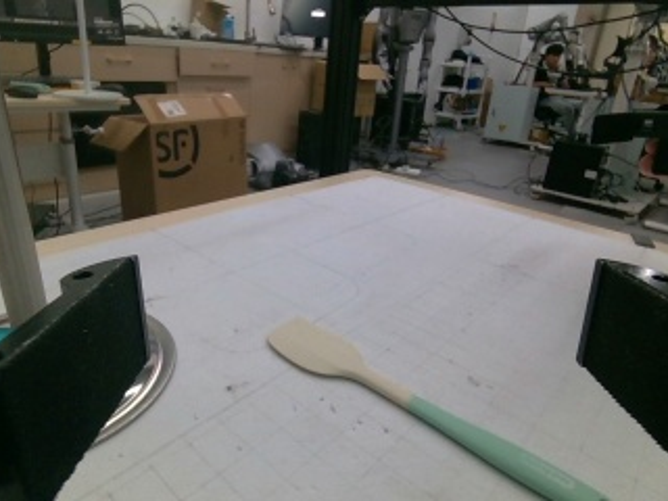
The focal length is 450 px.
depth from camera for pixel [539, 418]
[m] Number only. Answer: 0.26
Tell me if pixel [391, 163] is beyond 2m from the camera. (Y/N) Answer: Y
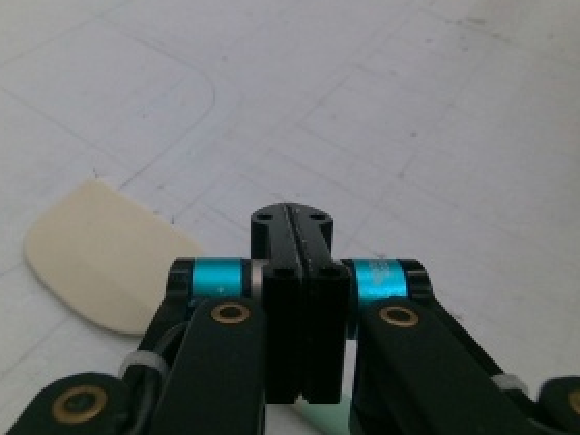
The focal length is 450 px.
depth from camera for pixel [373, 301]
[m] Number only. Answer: 0.08
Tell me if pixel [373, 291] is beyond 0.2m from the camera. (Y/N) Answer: N
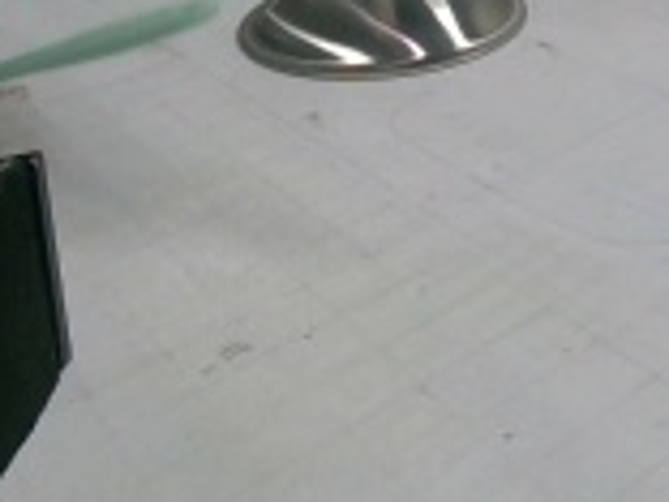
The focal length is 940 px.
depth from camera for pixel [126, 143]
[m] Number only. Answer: 0.39
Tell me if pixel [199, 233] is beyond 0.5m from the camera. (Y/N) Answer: N
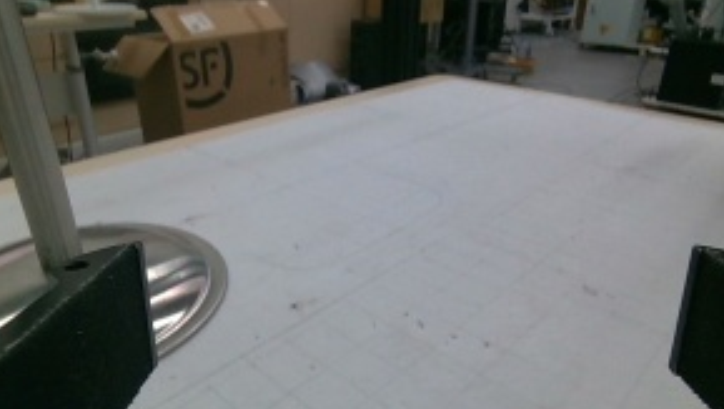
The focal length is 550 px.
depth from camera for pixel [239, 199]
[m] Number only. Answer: 0.37
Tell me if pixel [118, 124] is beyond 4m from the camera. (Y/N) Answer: N
